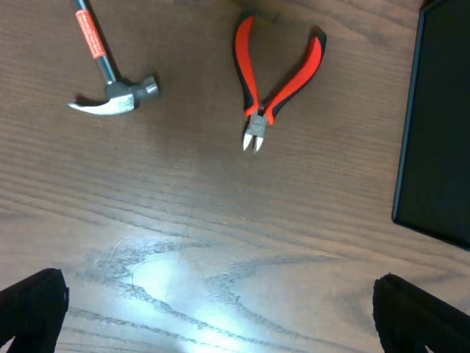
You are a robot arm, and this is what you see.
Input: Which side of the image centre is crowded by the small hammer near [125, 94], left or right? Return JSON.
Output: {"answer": "left"}
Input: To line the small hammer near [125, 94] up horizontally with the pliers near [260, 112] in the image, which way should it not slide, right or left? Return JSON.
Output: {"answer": "left"}
